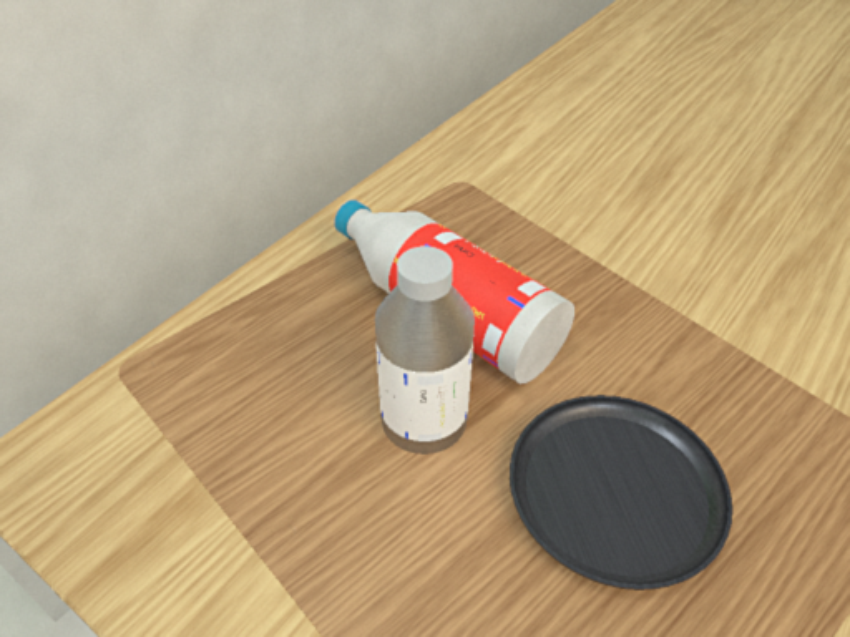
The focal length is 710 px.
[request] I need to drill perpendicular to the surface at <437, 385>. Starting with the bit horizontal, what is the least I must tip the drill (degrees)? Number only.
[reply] 0
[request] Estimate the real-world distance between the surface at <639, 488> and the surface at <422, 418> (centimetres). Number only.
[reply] 14
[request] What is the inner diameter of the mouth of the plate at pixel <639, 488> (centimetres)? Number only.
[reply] 13
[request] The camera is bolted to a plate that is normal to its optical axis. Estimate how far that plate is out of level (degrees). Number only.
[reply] 44
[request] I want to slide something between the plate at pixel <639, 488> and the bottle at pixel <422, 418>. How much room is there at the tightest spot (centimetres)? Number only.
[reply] 4
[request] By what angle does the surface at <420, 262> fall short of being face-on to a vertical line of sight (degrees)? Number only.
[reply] 0
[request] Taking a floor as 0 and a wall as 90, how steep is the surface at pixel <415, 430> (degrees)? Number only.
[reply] 90
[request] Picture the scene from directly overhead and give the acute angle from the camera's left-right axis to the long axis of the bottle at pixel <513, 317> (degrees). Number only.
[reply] 44
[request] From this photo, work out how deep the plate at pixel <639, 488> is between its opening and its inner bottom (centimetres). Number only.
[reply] 1
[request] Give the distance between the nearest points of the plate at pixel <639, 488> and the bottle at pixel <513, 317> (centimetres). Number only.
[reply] 3
